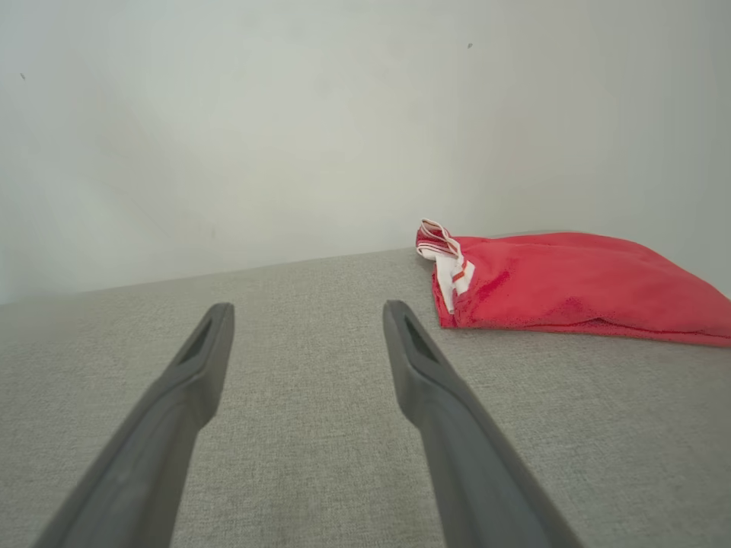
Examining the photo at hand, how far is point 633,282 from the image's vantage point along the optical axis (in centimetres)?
28.0

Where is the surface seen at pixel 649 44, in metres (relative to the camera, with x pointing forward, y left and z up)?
(0.526, -0.364, 0.296)

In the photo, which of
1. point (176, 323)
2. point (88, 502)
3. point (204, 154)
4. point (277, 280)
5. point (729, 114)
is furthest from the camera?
point (729, 114)

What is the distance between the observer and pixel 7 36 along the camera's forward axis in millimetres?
401

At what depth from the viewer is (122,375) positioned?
0.787ft

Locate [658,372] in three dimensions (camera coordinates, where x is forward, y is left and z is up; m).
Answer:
(0.237, -0.176, -0.060)

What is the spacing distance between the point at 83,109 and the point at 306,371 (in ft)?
1.55

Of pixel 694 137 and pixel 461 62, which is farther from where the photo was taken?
pixel 694 137

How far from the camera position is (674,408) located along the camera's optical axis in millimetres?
213

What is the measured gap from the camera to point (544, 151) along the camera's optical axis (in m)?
0.56

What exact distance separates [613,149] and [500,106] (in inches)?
7.27

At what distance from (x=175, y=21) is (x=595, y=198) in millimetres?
620

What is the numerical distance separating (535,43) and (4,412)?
66.1cm

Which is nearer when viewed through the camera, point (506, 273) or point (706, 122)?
point (506, 273)

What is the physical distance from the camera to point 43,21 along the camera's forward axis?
1.323 ft

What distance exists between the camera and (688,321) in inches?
10.17

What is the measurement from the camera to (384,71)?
0.49 metres

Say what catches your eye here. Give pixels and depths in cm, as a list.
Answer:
- pale wall (214, 137): 48.5 cm
